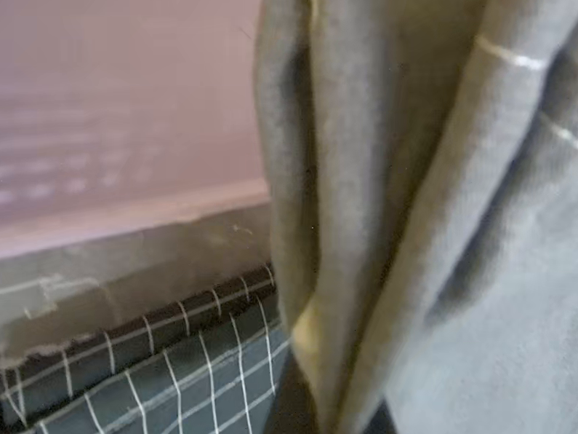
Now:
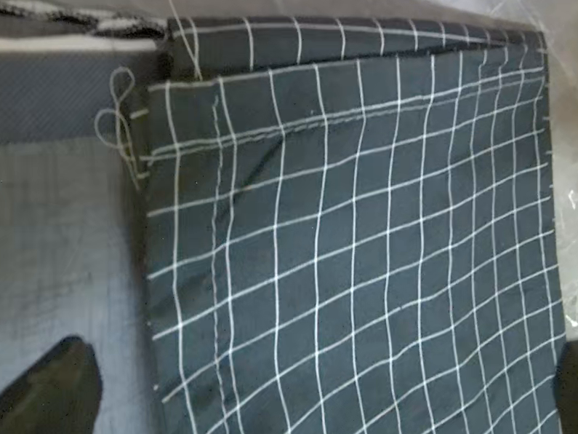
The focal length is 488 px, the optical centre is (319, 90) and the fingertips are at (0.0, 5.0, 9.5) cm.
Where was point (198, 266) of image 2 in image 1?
out of view
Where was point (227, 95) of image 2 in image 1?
[49, 431]
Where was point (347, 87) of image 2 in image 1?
[156, 377]
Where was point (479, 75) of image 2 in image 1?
[285, 307]
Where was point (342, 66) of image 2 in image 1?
[150, 362]
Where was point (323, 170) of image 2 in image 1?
out of view
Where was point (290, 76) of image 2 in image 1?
[104, 390]
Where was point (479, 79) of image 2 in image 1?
[286, 310]
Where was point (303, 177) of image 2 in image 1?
out of view
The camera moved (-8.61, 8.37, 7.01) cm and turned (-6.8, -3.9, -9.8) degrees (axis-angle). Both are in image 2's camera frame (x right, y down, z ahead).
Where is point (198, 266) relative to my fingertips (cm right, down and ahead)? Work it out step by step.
Same point in image 1: out of view, so can't triangulate
Depth by eye ≈ 14.9 cm
Right of the camera ≈ -3.7 cm
Down from the camera ≈ 5.0 cm
From the fingertips = (right, down, depth) − fingertips = (-3.7, 5.0, 14.9) − (0.0, 5.0, 9.5) = (-3.7, 0.0, 5.4) cm
Between the fingers? no
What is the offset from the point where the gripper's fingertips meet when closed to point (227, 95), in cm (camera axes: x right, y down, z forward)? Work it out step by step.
Same point in image 1: (49, 431)
Lens distortion: small, but non-square pixels can throw off triangulation
Depth by eye ≈ 14.8 cm
Right of the camera = (x − centre x) × depth ÷ focal length = (227 − 319) × 14.8 ÷ 488 = -2.8 cm
Down from the camera = (y − centre y) × depth ÷ focal length = (95 − 90) × 14.8 ÷ 488 = 0.2 cm
From the fingertips = (right, down, depth) − fingertips = (-2.8, 0.2, 14.8) − (0.0, 5.0, 9.5) = (-2.8, -4.8, 5.3) cm
Between the fingers? no
